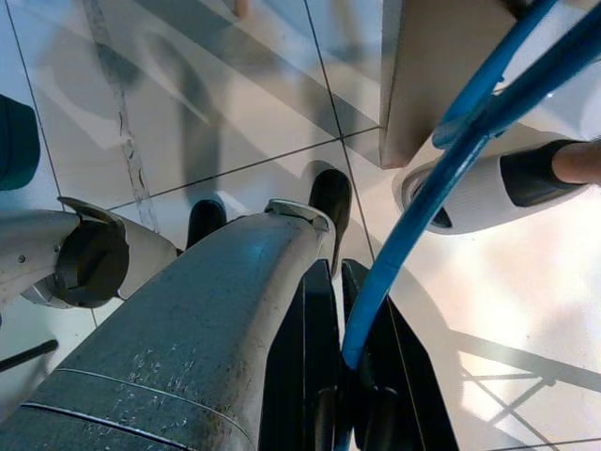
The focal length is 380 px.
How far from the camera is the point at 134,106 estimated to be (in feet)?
2.234

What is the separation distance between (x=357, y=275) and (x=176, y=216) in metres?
0.637

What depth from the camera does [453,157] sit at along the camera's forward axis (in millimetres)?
62

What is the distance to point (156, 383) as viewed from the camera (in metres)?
0.116

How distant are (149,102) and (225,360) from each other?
667 mm

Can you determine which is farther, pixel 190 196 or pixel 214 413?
pixel 190 196

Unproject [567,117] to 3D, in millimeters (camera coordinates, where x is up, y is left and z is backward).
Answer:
(157, -411, -583)

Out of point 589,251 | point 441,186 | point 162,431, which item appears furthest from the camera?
point 589,251

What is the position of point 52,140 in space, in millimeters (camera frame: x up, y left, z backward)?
(152, 481, -722)

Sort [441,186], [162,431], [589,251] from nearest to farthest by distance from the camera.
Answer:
1. [441,186]
2. [162,431]
3. [589,251]

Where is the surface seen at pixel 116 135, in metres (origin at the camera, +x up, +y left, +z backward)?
(0.153, 0.339, -0.690)

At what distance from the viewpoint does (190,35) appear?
0.653 m

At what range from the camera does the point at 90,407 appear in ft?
0.360

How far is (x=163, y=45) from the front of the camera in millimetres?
670

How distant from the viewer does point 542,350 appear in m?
0.610

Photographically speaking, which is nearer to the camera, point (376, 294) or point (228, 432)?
point (376, 294)

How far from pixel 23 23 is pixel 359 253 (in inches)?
29.64

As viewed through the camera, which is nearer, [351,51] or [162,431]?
[162,431]

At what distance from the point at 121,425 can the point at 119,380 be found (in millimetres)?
15

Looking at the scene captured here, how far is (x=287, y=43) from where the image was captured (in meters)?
0.635

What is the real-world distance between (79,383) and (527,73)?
0.142 m

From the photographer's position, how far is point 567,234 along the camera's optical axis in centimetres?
59.2

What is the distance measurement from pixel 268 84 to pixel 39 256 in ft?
1.521
